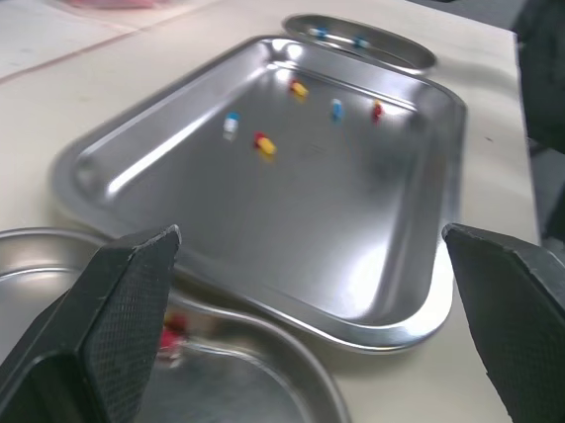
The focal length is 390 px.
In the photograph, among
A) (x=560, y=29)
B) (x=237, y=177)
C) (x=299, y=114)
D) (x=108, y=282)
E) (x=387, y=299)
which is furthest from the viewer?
(x=560, y=29)

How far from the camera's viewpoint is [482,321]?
8.4 cm

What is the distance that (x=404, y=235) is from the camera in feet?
0.74

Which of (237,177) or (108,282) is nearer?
(108,282)

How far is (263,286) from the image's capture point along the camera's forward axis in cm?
16.5

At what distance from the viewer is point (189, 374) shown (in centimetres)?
15.0

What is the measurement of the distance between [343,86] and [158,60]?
17.4 centimetres

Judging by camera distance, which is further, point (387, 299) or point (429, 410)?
point (387, 299)

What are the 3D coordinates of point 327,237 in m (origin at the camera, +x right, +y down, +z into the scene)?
(0.025, 0.015, 0.221)

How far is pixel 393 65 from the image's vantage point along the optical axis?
0.41 metres

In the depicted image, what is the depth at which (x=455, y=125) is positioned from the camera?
31.0 centimetres

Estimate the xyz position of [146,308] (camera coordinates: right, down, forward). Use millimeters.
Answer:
(-27, 19, 77)

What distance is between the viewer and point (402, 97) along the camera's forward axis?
1.216 ft

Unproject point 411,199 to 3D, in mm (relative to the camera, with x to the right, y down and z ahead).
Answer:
(84, -8, 255)

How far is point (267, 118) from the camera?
1.003 ft

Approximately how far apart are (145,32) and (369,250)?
326 millimetres

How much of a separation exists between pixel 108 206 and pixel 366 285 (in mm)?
140

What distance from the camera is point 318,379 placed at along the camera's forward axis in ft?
0.46

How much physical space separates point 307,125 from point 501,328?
0.25m

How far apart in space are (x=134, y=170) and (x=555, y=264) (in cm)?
21.4

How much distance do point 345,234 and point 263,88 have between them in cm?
17.8

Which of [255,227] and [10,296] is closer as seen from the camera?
[10,296]

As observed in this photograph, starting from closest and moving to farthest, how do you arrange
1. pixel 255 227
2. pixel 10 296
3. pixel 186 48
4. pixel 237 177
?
1. pixel 10 296
2. pixel 255 227
3. pixel 237 177
4. pixel 186 48
